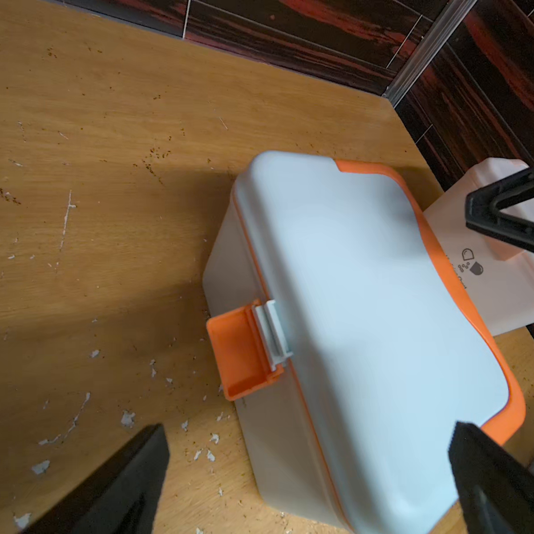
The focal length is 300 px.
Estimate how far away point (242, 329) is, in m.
0.150
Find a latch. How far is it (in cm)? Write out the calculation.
Position in the image: (240, 354)
Edge pixels: (216, 360), (285, 337)
Apparent size = √((285 - 216)² + (360 - 337)²) = 73 px
Actual size ≈ 3.5 cm
Depth = focal length · actual size / apparent size = 300 · 3.5 / 73 = 14.4 cm
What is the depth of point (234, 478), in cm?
23.5
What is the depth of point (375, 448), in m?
0.131
